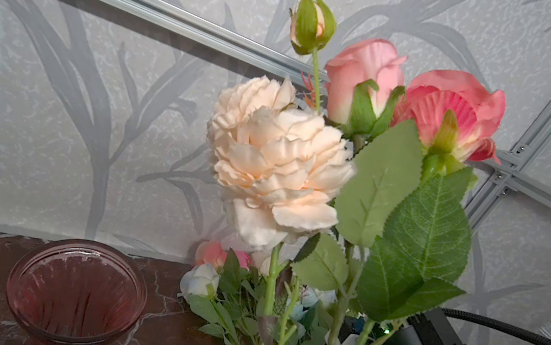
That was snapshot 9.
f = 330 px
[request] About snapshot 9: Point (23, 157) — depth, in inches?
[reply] 18.8
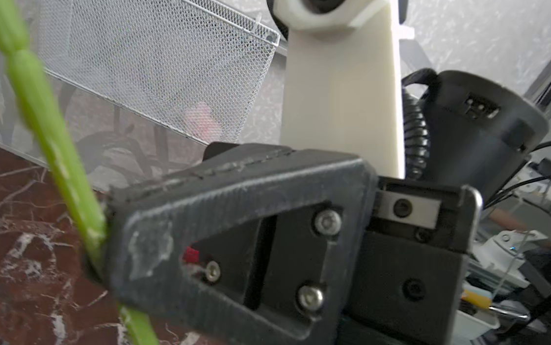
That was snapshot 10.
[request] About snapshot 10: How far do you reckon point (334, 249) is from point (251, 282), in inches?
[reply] 1.1
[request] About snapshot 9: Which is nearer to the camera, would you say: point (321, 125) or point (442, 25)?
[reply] point (321, 125)
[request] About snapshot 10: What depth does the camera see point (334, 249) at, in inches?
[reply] 3.9
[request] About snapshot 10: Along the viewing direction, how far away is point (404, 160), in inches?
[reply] 5.2
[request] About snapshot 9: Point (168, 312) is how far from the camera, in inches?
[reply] 19.9
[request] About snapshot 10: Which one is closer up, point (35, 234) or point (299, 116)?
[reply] point (299, 116)
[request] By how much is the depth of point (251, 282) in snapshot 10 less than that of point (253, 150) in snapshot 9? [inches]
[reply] 2.2
